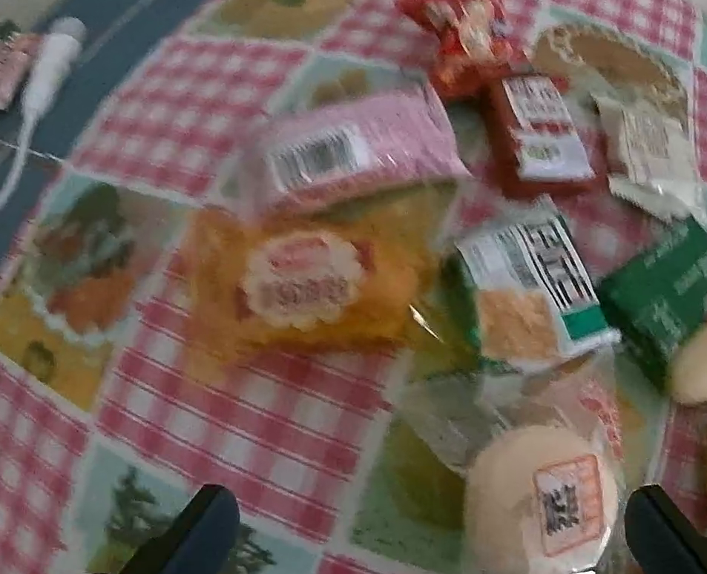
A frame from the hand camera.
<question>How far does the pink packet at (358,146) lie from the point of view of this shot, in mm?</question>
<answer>About 187 mm</answer>
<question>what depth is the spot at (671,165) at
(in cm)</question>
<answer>About 19.1 cm</answer>
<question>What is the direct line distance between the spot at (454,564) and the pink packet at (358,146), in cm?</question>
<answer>About 17.3 cm</answer>
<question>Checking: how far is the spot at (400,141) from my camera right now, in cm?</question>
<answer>About 18.9 cm</answer>
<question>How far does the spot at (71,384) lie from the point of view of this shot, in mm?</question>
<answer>About 194 mm</answer>
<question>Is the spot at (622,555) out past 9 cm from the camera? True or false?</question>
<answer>True</answer>
